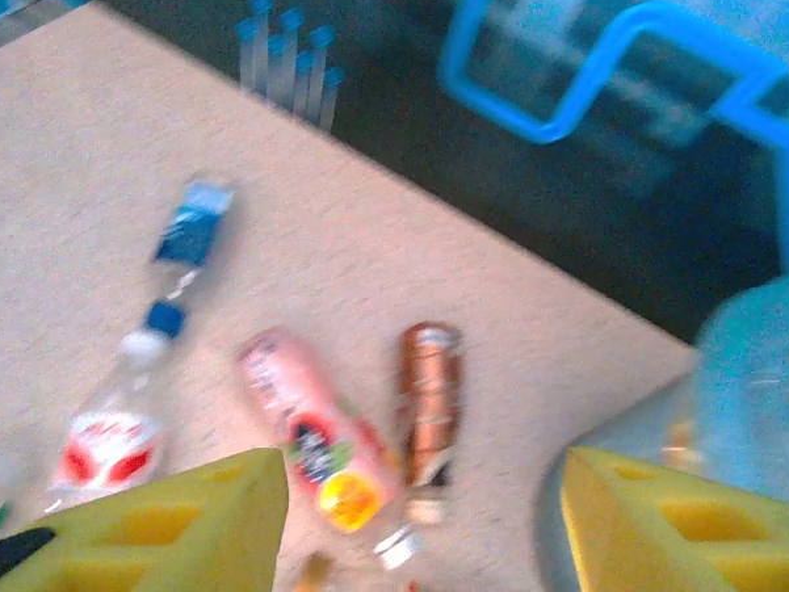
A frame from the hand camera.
Input: In the direction the fingers point, how far is the blue cap seen at (166, 317) ahead of the jaws? No need to be exact. Reply in plain English.
Output: 30 centimetres forward.
Input: Tell me the sideways distance I'd have to cover to line up with the bottle seen at (113, 450). No need to be exact. Reply in plain English.
Output: About 21 centimetres left, I think.
Input: In the direction the fingers point, how far is the bottle seen at (113, 450) ahead of the jaws? No need to be exact. Reply in plain English.
Output: The bottle seen at (113, 450): 19 centimetres.
Input: need to line the fingers up with the blue cap seen at (166, 317), which way, left or right? Reply in plain English.
Output: Looks like left.
